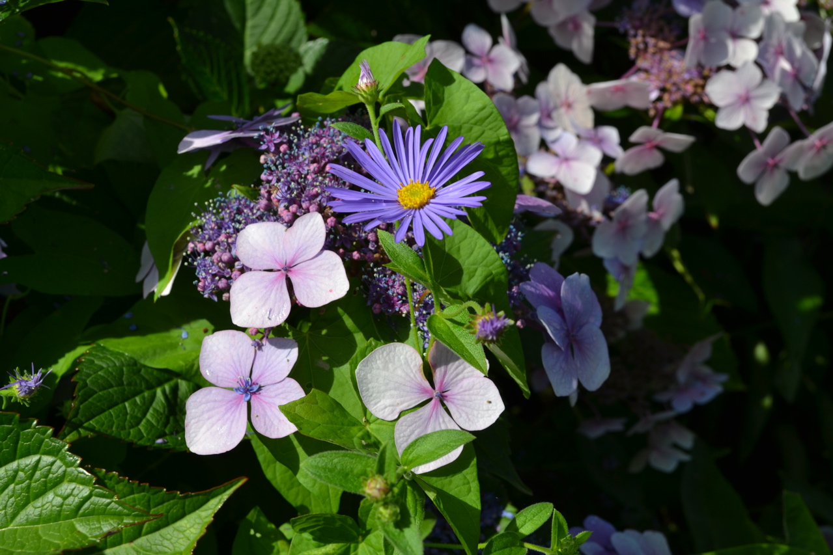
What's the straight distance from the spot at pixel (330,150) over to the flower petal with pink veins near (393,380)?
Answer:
2.8 inches
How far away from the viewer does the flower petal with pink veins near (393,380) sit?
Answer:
9.3 inches
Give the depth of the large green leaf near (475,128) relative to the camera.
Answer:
10.3 inches
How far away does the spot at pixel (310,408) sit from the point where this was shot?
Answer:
9.2 inches
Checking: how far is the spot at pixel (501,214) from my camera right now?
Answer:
10.4 inches
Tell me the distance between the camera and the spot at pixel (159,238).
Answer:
10.6 inches
